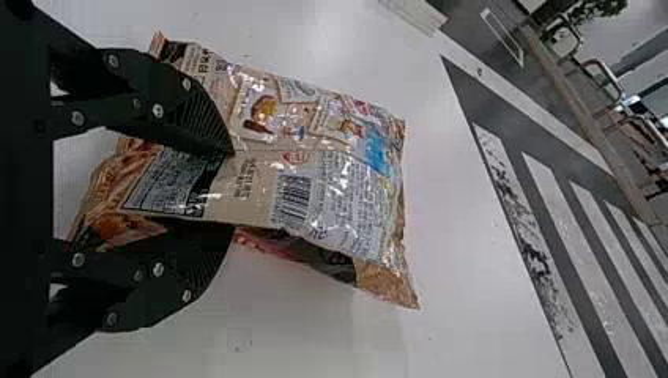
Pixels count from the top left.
<question>quick check: pixel (649, 77) or pixel (487, 74) closer to cam?</question>
<answer>Pixel (487, 74).</answer>
<question>Tell me the distance between the camera and pixel (352, 361). A rough figure will do.</question>
<answer>0.2m.</answer>
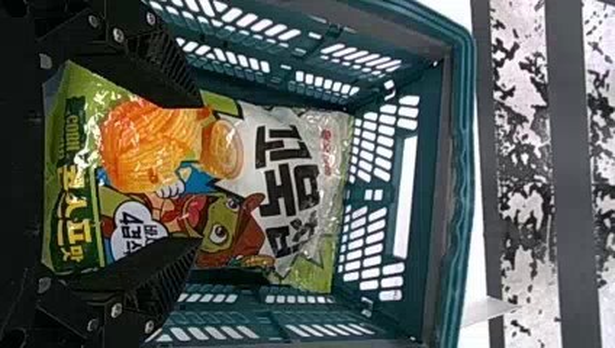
<question>quick check: pixel (517, 71) or pixel (469, 318) closer to cam?</question>
<answer>Pixel (469, 318).</answer>
<question>Tell me the distance between the camera and pixel (509, 150). A rough figure will do.</question>
<answer>1.5m.</answer>
